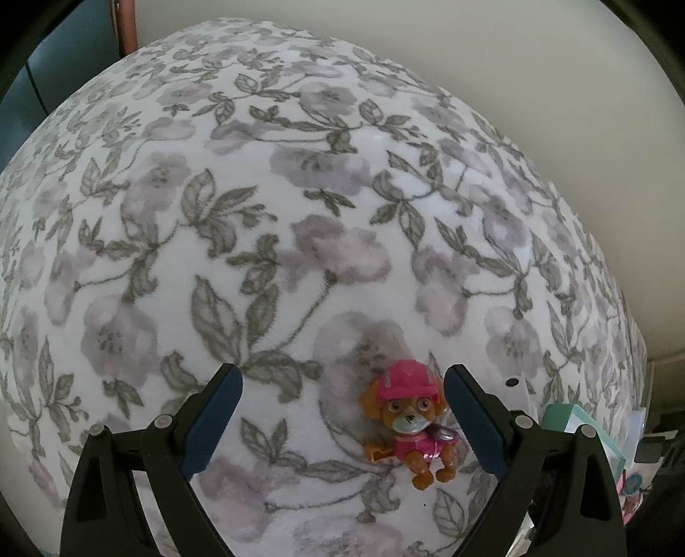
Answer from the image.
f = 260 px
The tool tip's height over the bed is 2.0 cm.
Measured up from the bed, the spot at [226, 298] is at 0.0 cm.
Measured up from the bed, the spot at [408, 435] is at 2.3 cm.
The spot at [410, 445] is 2.2 cm above the bed.
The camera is 15.2 cm above the bed.
